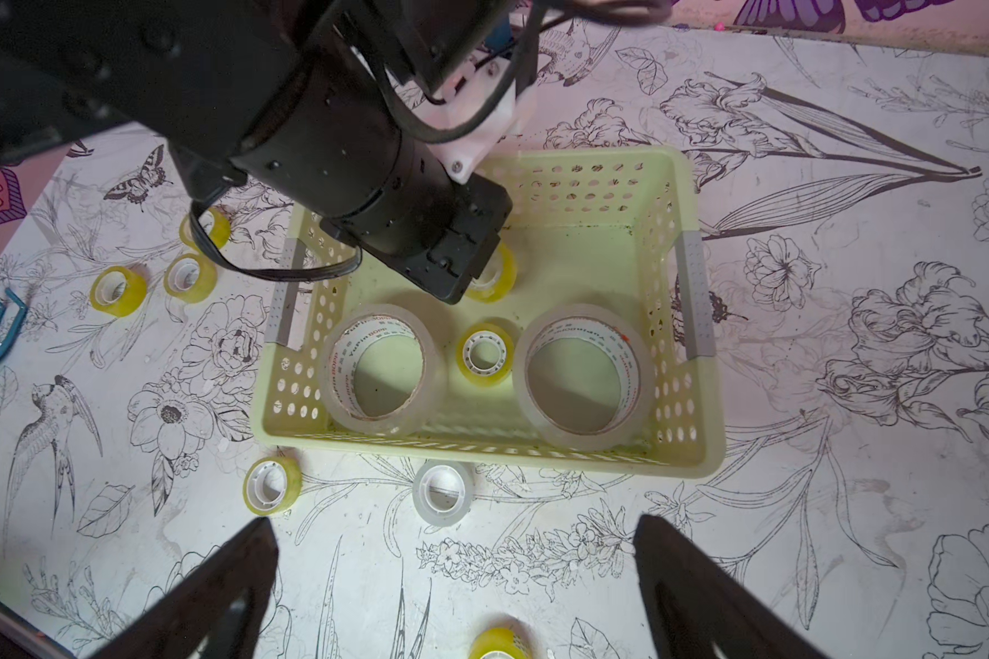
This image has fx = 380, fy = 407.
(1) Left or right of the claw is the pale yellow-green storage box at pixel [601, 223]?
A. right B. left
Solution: A.
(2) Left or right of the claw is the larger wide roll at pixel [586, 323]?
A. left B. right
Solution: B.
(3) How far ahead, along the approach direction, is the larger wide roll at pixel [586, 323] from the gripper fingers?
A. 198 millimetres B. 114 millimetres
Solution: A.
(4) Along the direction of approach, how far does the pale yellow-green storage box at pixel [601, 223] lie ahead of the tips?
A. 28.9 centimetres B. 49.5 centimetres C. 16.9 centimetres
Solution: A.
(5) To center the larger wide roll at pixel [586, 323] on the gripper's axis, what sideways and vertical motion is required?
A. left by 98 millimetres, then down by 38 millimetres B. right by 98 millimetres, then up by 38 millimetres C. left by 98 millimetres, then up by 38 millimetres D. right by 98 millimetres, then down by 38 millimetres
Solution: D.
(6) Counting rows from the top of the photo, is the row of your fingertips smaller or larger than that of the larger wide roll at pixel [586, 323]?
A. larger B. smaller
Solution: A.
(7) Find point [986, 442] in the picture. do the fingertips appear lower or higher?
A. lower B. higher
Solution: A.
